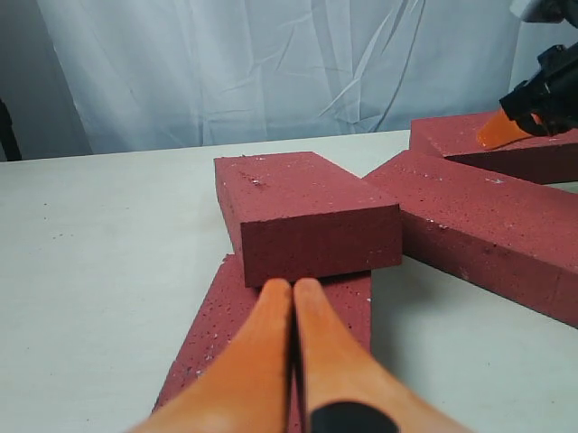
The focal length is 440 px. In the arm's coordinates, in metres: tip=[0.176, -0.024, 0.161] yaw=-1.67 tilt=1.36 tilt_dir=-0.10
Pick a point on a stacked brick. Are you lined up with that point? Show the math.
Stacked brick: at (302, 212)
Going straight down, the gripper lands: below the image
Gap right in the image ≈ 0.006 m
Gap up in the image ≈ 0.148 m
Image right, in the arm's axes = (cos(yaw), sin(yaw)) = (cos(-1.67), sin(-1.67)) = (-0.099, -0.995)
Image up, in the arm's axes = (-sin(yaw), cos(yaw)) = (0.995, -0.099)
Move = gap right × image right + gap up × image up = 0.006 × (-0.099, -0.995) + 0.148 × (0.995, -0.099) = (0.147, -0.021) m
Goal = tip + move = (0.176, -0.024) + (0.147, -0.021) = (0.323, -0.045) m
Length of the move = √(0.147² + (-0.021)²) = 0.148 m
Lined up (within 0.02 m)? 0.148 ≥ 0.02, so no
